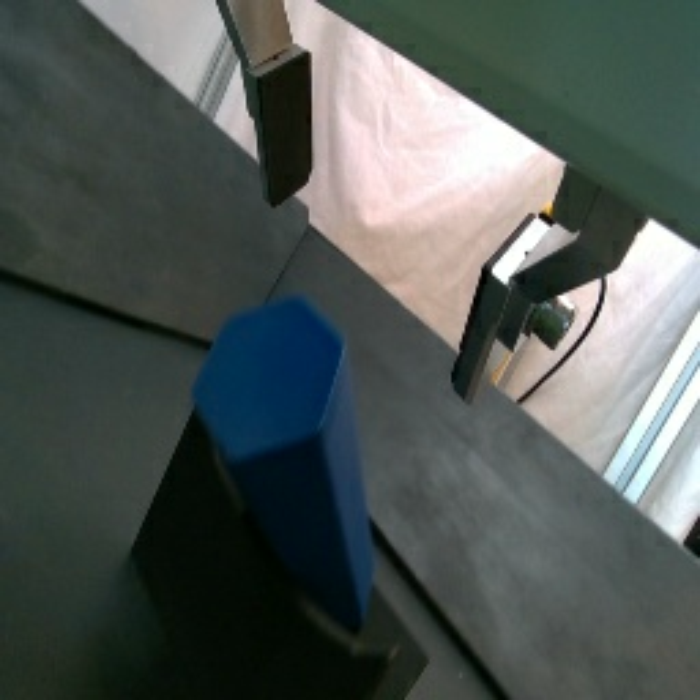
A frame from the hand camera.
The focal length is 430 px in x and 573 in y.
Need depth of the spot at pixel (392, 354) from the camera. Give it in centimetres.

Somewhere near 50.4 centimetres.

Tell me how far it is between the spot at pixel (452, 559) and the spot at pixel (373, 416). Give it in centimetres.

Approximately 13.3 centimetres.

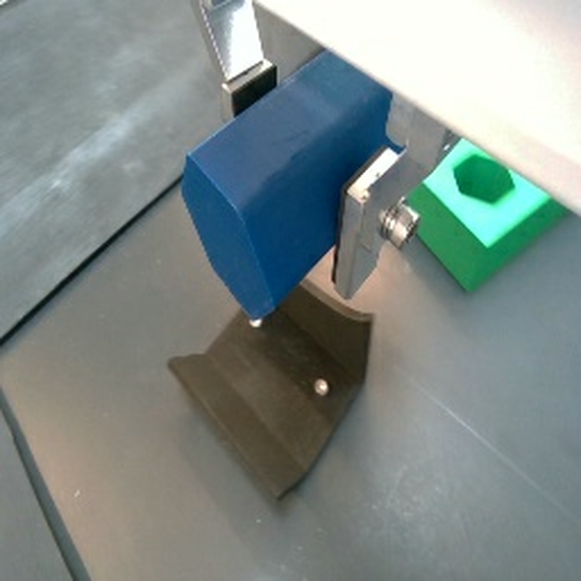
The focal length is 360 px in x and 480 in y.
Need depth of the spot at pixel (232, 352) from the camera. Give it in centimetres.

Somewhere near 31.2 centimetres.

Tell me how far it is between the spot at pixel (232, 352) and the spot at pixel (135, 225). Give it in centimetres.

Approximately 18.7 centimetres.

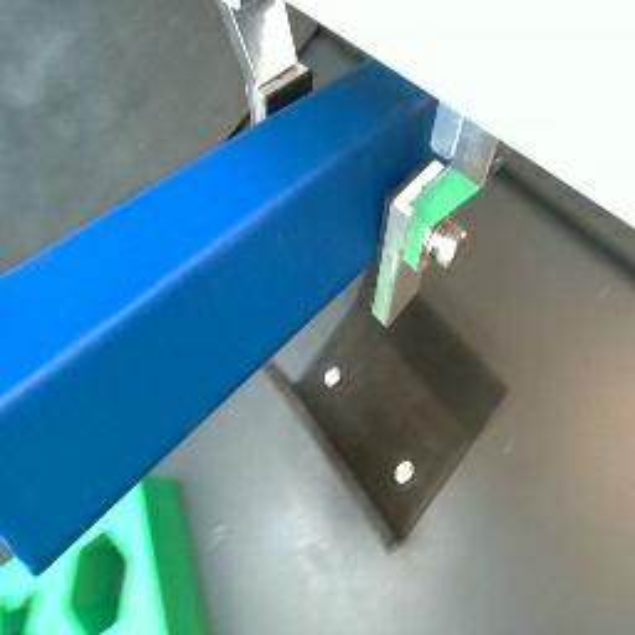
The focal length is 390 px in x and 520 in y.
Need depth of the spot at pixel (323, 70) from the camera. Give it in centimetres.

Somewhere near 41.1 centimetres.

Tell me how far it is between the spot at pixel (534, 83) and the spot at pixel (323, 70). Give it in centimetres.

Approximately 38.9 centimetres.

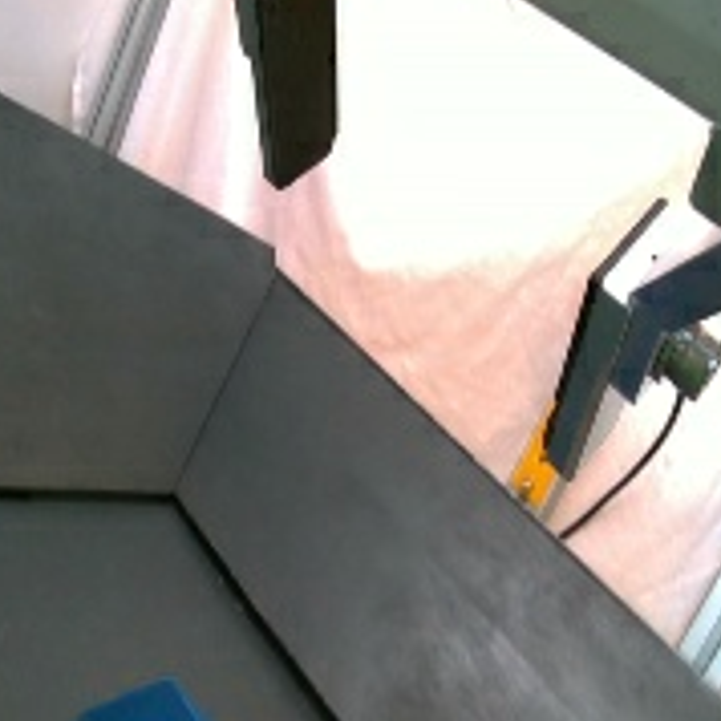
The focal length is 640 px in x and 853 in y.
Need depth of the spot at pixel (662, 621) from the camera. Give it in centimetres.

Somewhere near 53.4 centimetres.

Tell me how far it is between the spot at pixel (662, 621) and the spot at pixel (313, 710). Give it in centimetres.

Approximately 31.3 centimetres.

